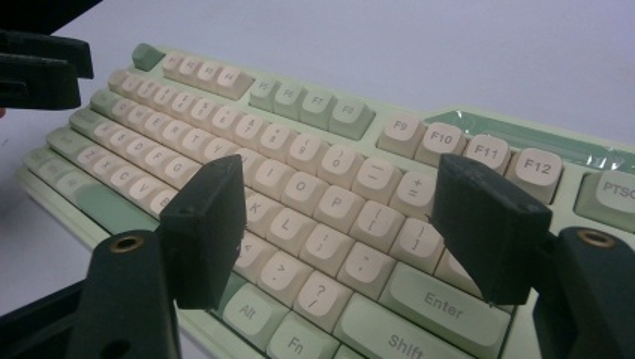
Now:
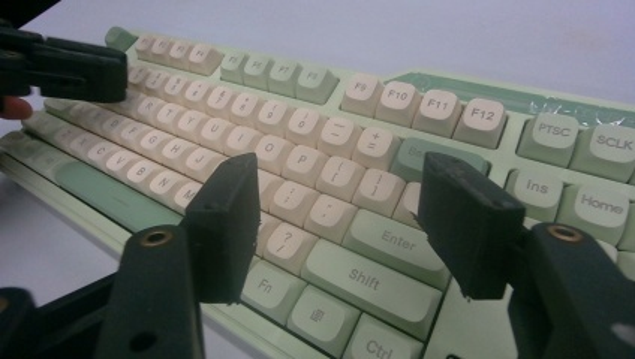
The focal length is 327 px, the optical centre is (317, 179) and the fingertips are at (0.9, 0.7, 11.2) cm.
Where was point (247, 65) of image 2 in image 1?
[279, 92]
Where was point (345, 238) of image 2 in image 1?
[382, 295]
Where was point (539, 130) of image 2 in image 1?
[605, 190]
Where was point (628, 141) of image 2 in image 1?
out of view
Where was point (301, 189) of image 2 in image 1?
[335, 235]
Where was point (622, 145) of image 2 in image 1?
out of view
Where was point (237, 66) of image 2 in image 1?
[268, 93]
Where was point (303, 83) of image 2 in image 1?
[338, 116]
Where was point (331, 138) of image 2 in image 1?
[369, 181]
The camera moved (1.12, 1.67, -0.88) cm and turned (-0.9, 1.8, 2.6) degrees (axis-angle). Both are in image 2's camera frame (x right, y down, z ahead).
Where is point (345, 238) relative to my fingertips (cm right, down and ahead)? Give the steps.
Match in image 1: (382, 295)
Lens distortion: small
Corrected for the turn = (382, 295) rotated by (0.9, -1.8, -2.6) degrees = (376, 286)
Disparity in y = 286 - 238 = 48 px
Pixels from centre = 286 - 179 = 107 px
Depth = (focal length * move down - pixels from centre * move ahead) / disparity = (327 * 1.67 - 107 * (-0.88)) / 48 = (546.09 - (-94.16)) / 48 = 640.25 / 48 = 13.3 cm
Right of the camera = (x - centre x) * depth / focal length = (345 - 317) * 13.3 / 327 = 1.1 cm
Down from the camera = (y - centre y) * depth / focal length = (238 - 179) * 13.3 / 327 = 2.4 cm
From the fingertips = (right, down, depth) - fingertips = (1.1, 2.4, 13.3) - (0.9, 0.7, 11.2) = (0.2, 1.7, 2.1) cm
Would the fingertips close on that exact spot? no
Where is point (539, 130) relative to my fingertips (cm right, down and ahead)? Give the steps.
Match in image 1: (605, 190)
Lens distortion: small
Corrected for the turn = (605, 190) rotated by (0.9, -1.8, -2.6) degrees = (587, 172)
Disparity in x = 587 - 539 = 48 px
Pixels from centre = 587 - 317 = 270 px
Depth = (focal length * move right - pixels from centre * move ahead) / disparity = (327 * 1.12 - 270 * (-0.88)) / 48 = (366.24 - (-237.6)) / 48 = 603.84 / 48 = 12.6 cm
Right of the camera = (x - centre x) * depth / focal length = (539 - 317) * 12.6 / 327 = 8.6 cm
Down from the camera = (y - centre y) * depth / focal length = (130 - 179) * 12.6 / 327 = -1.9 cm
From the fingertips = (right, down, depth) - fingertips = (8.6, -1.9, 12.6) - (0.9, 0.7, 11.2) = (7.7, -2.6, 1.4) cm
Would the fingertips close on that exact spot? no
